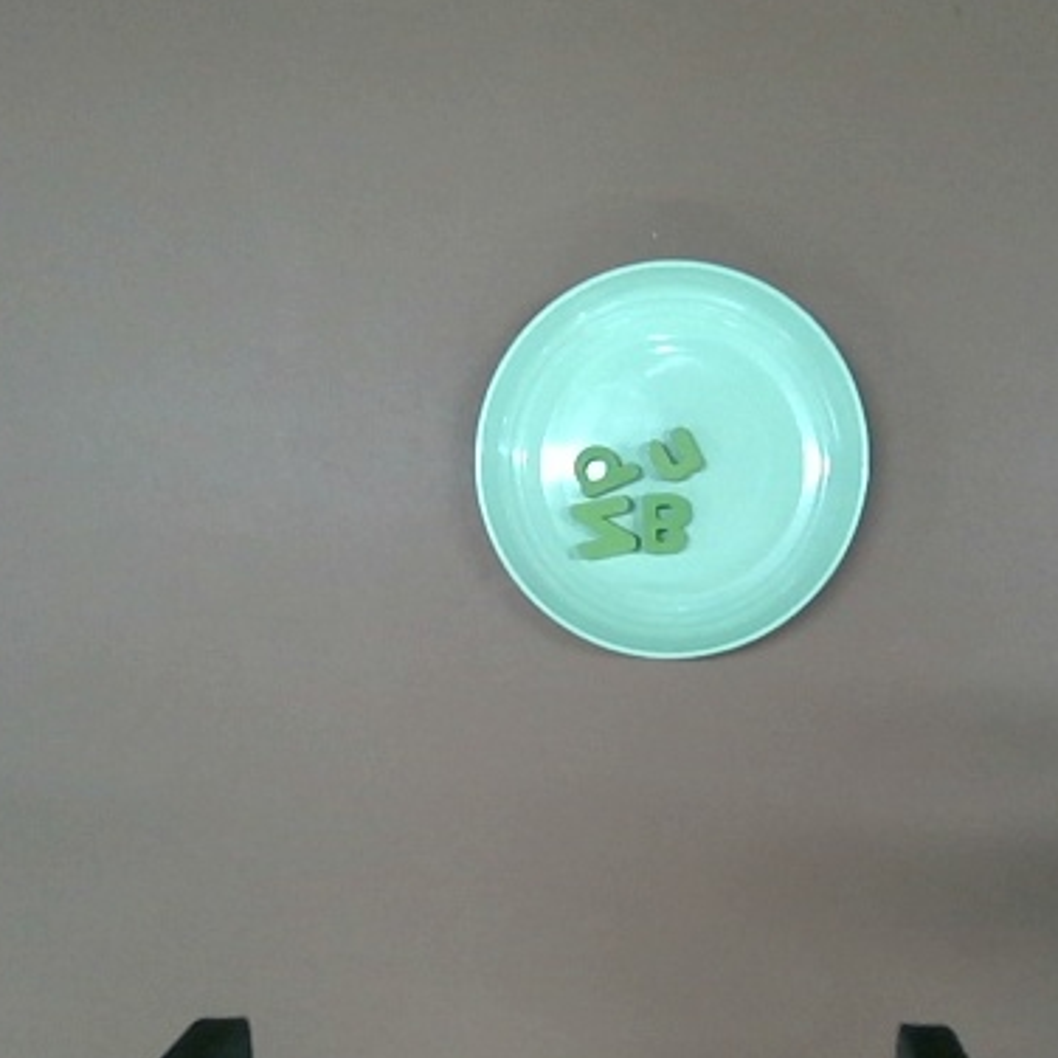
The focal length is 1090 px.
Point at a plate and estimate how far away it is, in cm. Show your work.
Location: (673, 448)
Edge pixels: (672, 263), (672, 657)
Apparent size = 657 - 263 = 394 px
Physical size: about 19.9 cm
Depth = focal length * physical size / apparent size = 1090 * 19.9 / 394 = 55.1 cm
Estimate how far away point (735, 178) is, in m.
0.562
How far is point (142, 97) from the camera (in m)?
0.570
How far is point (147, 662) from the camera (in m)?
0.602
